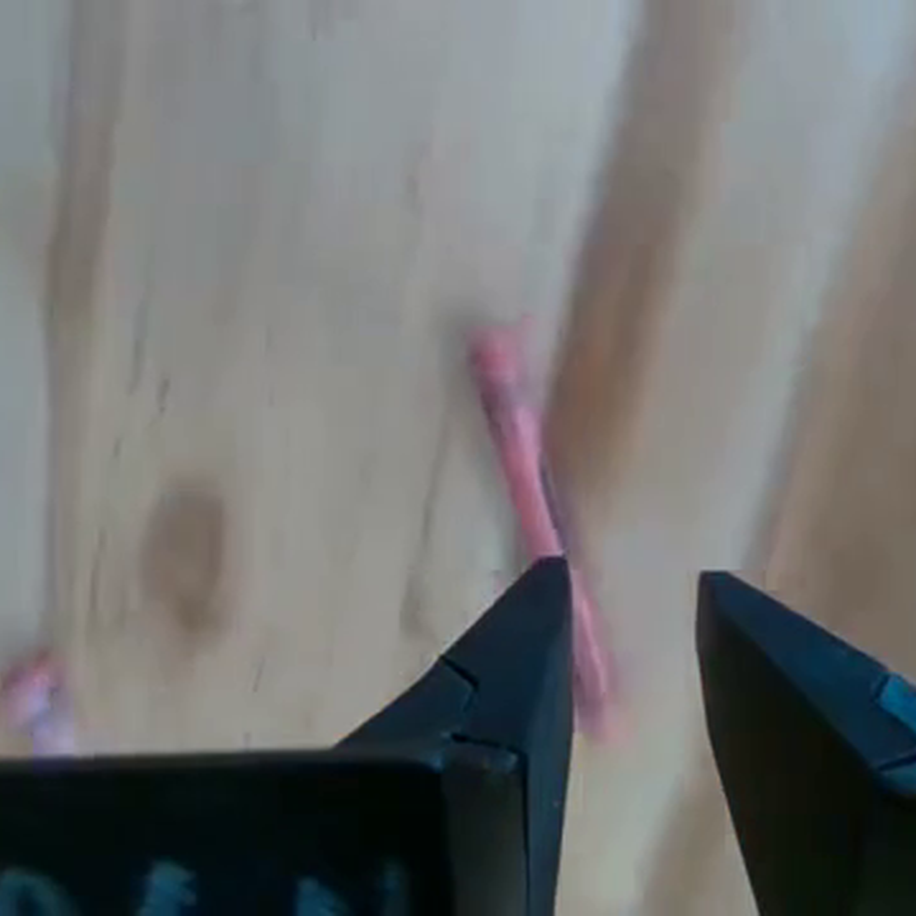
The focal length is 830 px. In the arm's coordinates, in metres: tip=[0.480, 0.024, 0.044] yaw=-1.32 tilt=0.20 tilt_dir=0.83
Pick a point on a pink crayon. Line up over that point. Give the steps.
Pink crayon: at (510, 446)
Going straight down, the gripper lands at: (661, 512)
Gap right in the image ≈ -0.028 m
Gap up in the image ≈ 0.012 m
Image right, in the arm's axes = (cos(yaw), sin(yaw)) = (cos(-1.32), sin(-1.32)) = (0.248, -0.969)
Image up, in the arm's axes = (-sin(yaw), cos(yaw)) = (0.969, 0.248)
Move = gap right · image right + gap up · image up = -0.028 · (0.248, -0.969) + 0.012 · (0.969, 0.248) = (0.005, 0.030) m
Target = tip + move = (0.480, 0.024) + (0.005, 0.030) = (0.485, 0.054) m
Distance to move = √(0.005² + 0.030²) = 0.030 m
Lined up before moving (within 0.02 m)? 0.030 ≥ 0.02, so no
